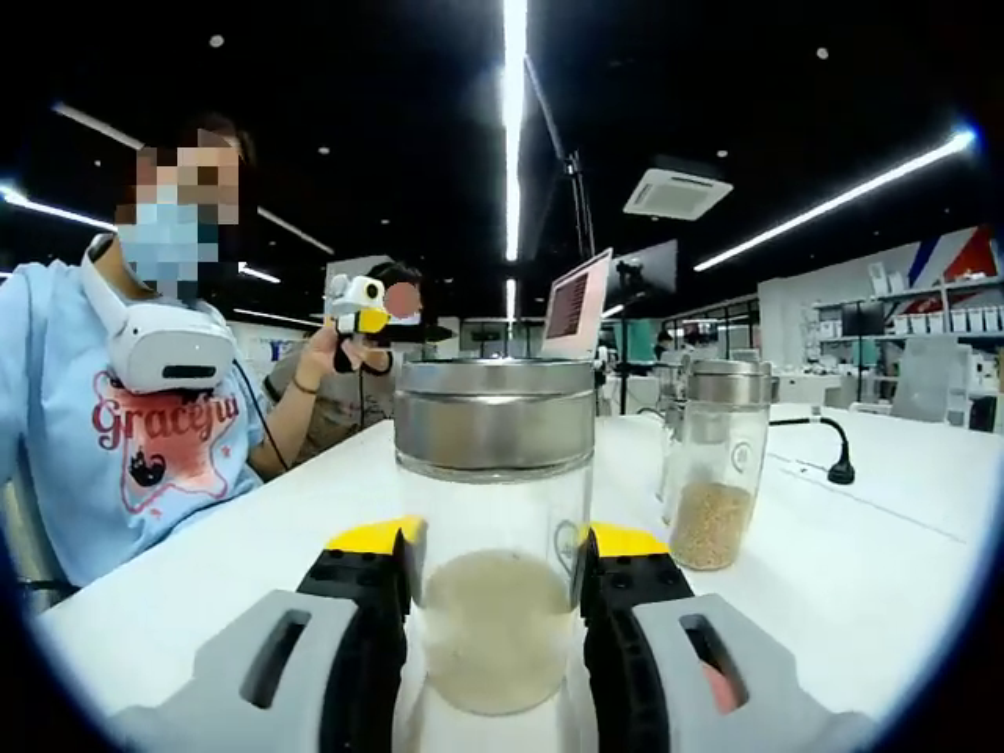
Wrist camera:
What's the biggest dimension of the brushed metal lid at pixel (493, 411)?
5.0 centimeters
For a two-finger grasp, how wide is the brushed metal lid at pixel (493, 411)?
2.5 centimeters
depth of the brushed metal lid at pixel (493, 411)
7.0 centimeters
